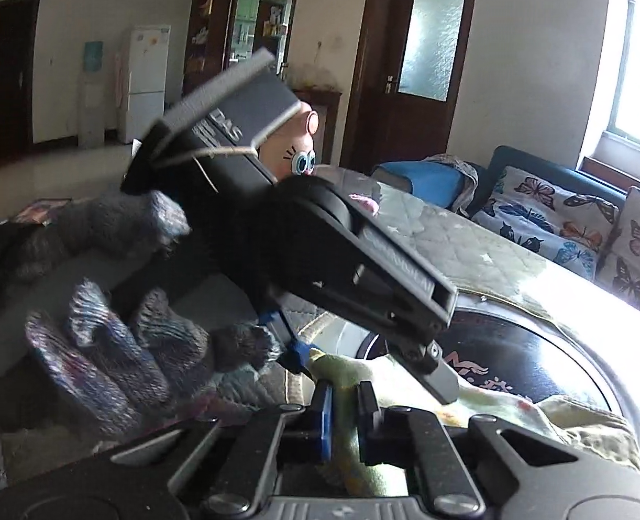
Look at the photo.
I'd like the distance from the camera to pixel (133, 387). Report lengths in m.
0.123 meters.
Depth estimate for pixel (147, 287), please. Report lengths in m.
0.138 meters.
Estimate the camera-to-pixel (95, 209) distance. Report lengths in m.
0.137 meters.
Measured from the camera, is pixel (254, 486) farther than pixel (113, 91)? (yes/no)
No.
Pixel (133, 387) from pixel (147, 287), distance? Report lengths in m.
0.038 meters.
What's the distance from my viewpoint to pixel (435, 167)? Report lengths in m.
1.687 meters.
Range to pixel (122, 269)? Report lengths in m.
0.135 meters.
